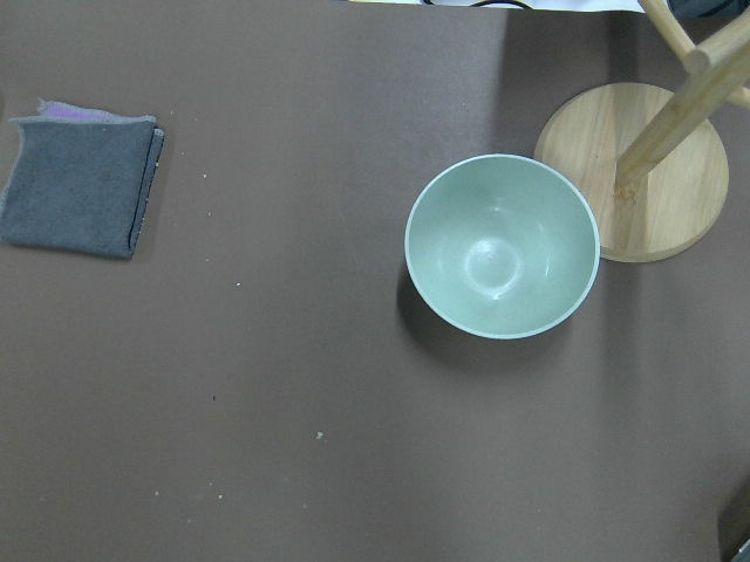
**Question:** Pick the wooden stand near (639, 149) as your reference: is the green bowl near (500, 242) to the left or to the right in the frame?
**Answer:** left

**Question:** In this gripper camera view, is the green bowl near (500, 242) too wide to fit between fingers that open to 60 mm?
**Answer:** Yes

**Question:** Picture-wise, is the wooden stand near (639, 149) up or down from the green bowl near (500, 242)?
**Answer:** up

